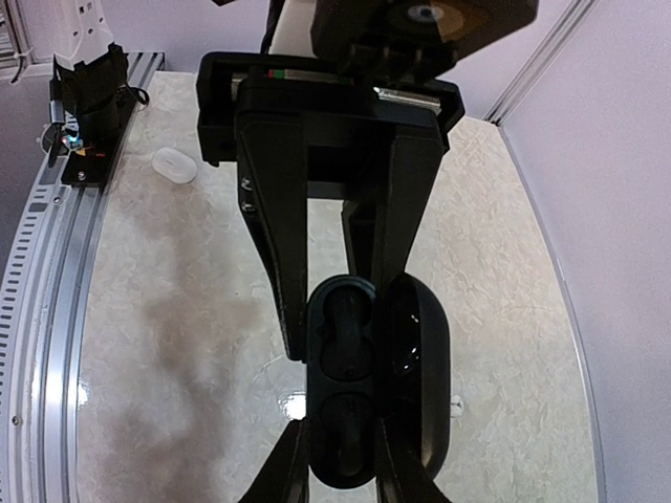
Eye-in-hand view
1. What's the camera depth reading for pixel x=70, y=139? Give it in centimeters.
35.0 centimeters
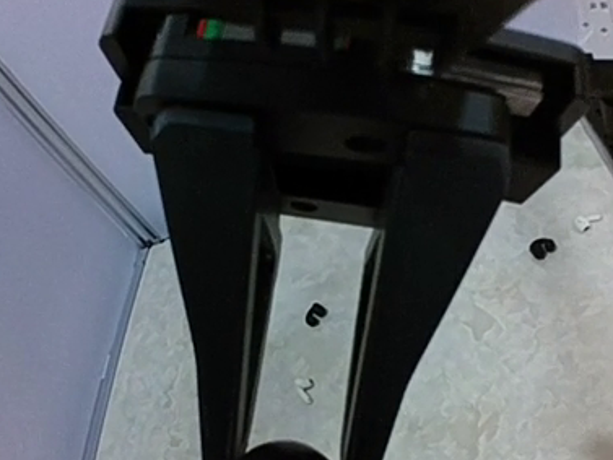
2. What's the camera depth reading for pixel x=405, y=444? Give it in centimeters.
46.9 centimeters
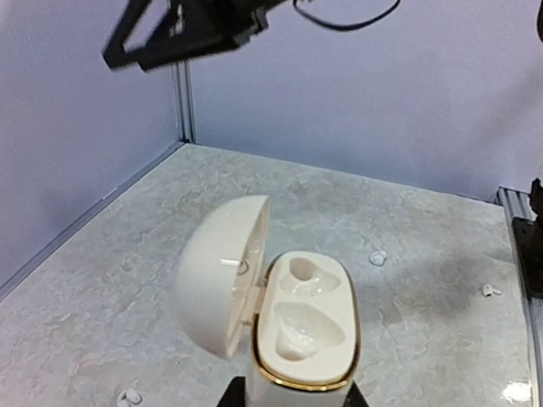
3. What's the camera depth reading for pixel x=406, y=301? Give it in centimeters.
46.1 centimeters
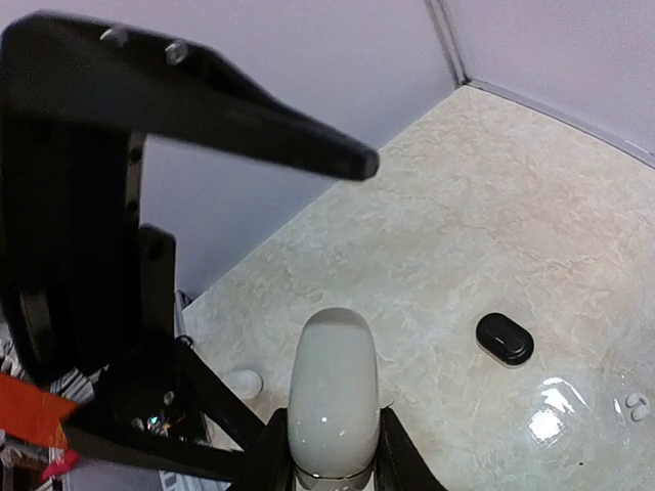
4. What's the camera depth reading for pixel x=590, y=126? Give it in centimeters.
41.6 centimeters
